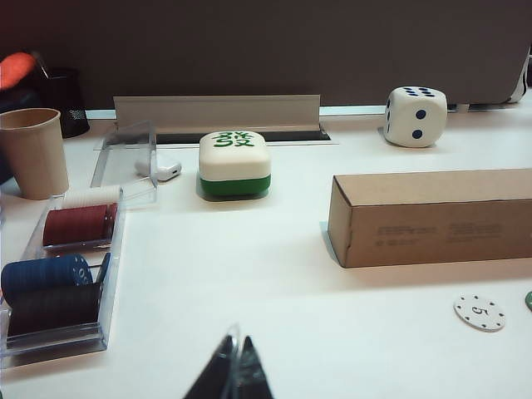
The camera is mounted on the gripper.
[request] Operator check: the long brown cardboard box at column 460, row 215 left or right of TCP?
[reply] Right for the long brown cardboard box at column 460, row 215.
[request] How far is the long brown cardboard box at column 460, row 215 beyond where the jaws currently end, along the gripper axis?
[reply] That'd be 228mm.
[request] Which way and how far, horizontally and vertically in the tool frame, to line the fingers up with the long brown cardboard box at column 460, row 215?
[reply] The gripper should go 175mm right and 97mm down.
